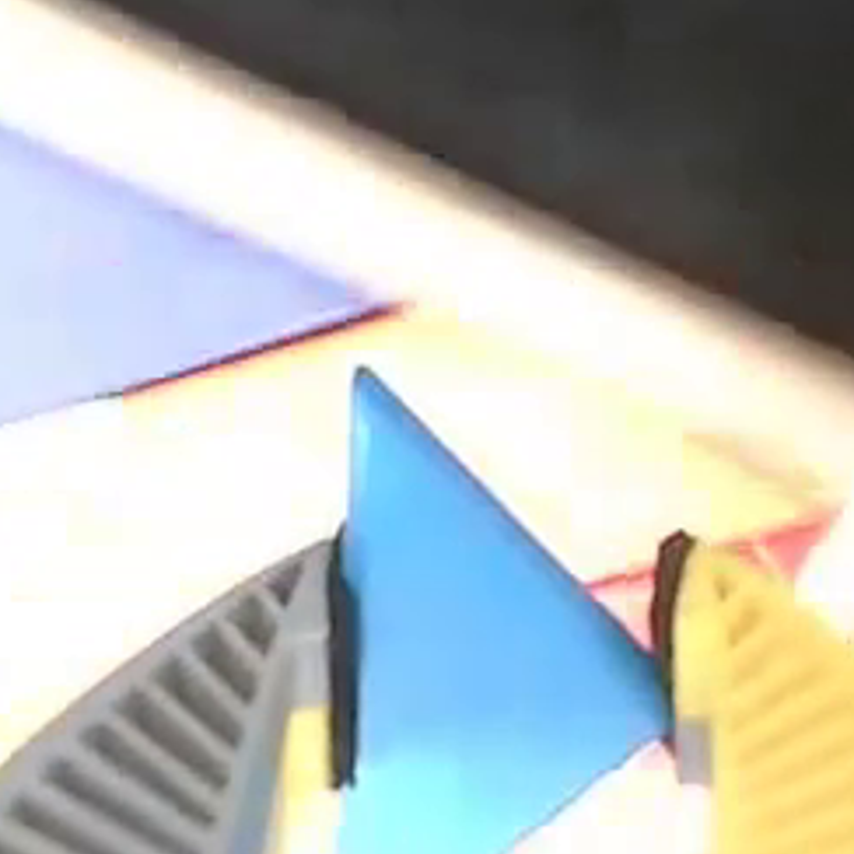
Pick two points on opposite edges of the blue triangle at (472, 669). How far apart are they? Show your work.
Actual span ≈ 2.3 cm
Opposite edges: (357, 668), (651, 671)
Span in pixels = sqrt((651 - 357)^2 + (671 - 668)^2) = 294 px
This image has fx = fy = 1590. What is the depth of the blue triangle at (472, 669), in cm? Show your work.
Depth = focal length * actual span / span in pixels = 1590 * 2.3 / 294 = 12.4 cm
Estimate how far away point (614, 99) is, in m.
0.15
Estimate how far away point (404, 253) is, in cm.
15.5
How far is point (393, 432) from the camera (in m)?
0.12
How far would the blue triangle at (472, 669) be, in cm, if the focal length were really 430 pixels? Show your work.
Depth = focal length * actual span / span in pixels = 430 * 2.3 / 294 = 3.4 cm
